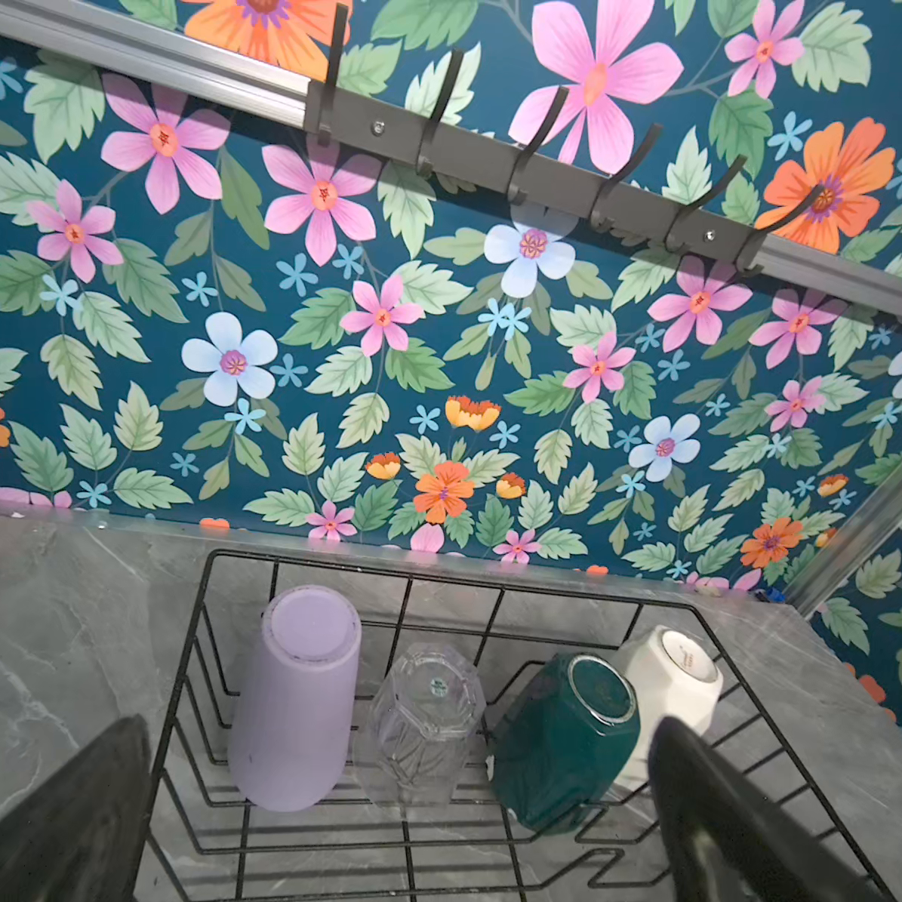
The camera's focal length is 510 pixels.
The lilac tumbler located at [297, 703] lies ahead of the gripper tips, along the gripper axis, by 14 cm.
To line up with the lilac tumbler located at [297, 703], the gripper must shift left.
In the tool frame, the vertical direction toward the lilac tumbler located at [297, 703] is down.
